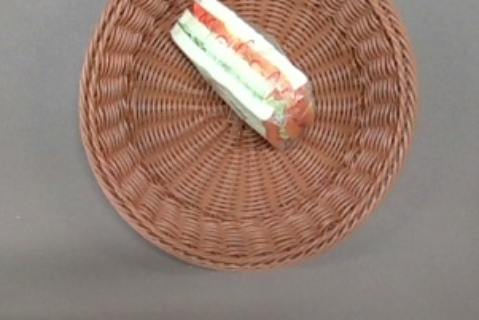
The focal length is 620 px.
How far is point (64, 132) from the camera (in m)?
0.597
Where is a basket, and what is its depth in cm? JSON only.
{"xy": [228, 202], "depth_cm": 60.1}
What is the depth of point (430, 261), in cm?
62.8
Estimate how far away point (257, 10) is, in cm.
55.7
